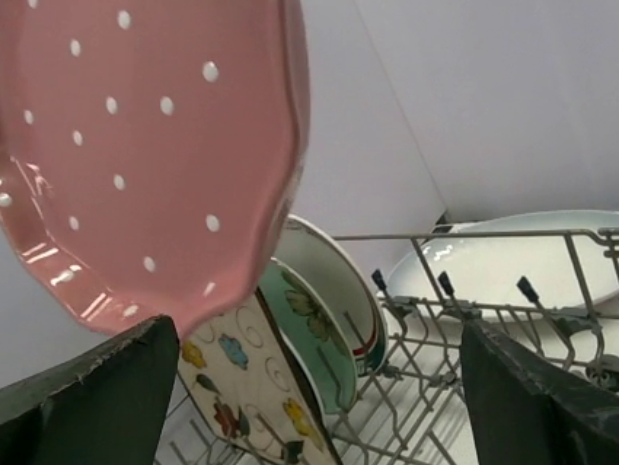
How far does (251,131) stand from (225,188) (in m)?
0.02

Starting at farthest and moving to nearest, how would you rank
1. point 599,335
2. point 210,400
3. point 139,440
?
point 210,400, point 599,335, point 139,440

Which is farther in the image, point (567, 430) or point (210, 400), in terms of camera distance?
point (210, 400)

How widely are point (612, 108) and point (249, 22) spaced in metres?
0.62

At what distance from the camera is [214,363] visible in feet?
1.73

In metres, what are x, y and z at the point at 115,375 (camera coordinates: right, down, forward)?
(-0.037, 0.028, 0.110)

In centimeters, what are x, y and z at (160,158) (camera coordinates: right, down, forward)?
(-5.5, -2.8, 21.9)

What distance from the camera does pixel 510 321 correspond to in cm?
56.1

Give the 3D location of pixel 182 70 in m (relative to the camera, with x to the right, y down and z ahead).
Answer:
(-0.043, -0.055, 0.202)

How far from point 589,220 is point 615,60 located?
0.18 m

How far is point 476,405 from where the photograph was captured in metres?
0.13

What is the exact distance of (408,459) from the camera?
48.1cm

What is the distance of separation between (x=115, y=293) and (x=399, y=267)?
0.55m

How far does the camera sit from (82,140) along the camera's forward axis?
244mm

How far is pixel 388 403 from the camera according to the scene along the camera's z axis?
536mm

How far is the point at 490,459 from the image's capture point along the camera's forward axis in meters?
0.11

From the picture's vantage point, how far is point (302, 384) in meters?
0.43

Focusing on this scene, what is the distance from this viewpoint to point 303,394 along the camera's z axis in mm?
429

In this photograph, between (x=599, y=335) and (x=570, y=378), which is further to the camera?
(x=599, y=335)

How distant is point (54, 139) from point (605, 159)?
0.66m

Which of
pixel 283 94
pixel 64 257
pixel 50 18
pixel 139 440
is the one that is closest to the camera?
pixel 139 440

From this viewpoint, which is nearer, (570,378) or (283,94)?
(570,378)

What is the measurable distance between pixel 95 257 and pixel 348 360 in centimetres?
30.0
